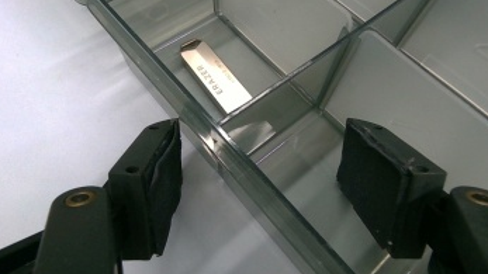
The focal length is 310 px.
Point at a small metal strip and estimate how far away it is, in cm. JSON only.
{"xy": [229, 94], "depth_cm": 11.5}
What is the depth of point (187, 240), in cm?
9.8
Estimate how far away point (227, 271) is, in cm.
9.4
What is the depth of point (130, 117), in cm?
11.6
